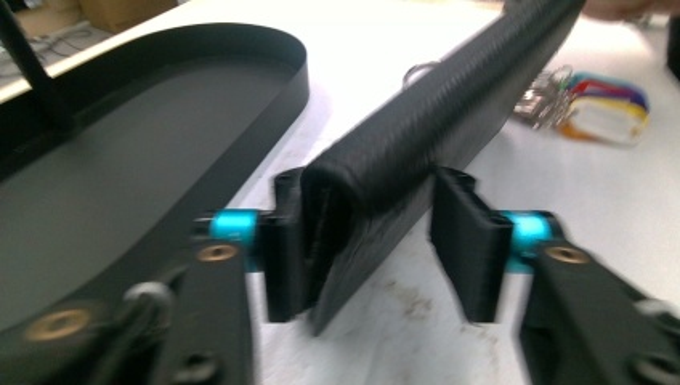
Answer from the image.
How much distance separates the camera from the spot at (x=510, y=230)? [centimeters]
7.3 centimeters

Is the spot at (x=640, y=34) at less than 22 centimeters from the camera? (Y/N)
N

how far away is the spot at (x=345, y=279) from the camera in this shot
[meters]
0.108 meters

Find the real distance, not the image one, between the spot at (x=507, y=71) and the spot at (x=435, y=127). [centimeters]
6.6 centimeters

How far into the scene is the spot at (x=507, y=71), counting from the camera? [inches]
5.7 inches

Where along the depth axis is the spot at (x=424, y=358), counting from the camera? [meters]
0.131 meters

